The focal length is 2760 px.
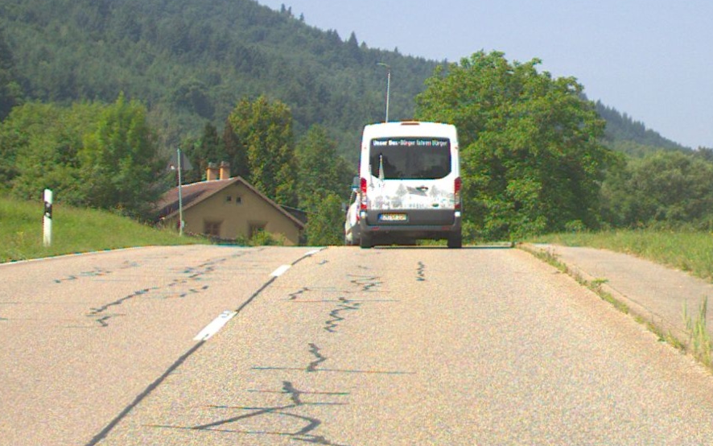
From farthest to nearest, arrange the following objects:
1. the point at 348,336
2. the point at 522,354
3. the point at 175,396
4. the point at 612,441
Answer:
1. the point at 348,336
2. the point at 522,354
3. the point at 175,396
4. the point at 612,441

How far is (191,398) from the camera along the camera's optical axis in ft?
55.0

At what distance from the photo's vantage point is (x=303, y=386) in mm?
17686

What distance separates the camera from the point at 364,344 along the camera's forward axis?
847 inches

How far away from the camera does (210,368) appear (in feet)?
61.8

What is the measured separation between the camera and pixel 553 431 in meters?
15.0

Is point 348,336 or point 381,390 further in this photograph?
point 348,336

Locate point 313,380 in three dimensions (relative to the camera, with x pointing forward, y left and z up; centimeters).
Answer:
(1812, 28, -102)

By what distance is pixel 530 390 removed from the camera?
57.9 feet

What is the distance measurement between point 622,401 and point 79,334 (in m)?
6.39

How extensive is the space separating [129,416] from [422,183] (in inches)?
1471

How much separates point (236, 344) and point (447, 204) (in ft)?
103

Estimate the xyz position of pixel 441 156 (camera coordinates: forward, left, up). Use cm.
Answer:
(5286, -163, 126)

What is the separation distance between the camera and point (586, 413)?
16.1 metres

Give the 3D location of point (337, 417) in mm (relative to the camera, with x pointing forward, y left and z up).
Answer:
(15715, 106, -1096)

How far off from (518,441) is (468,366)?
4824mm

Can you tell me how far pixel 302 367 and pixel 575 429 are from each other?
4.08m

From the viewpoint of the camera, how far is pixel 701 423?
15634 mm

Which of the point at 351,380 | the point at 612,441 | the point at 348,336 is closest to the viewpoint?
the point at 612,441

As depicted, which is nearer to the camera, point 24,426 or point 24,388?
point 24,426

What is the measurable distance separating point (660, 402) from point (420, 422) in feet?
7.08

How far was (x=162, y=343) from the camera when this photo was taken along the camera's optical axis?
69.8ft

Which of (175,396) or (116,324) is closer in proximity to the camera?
(175,396)
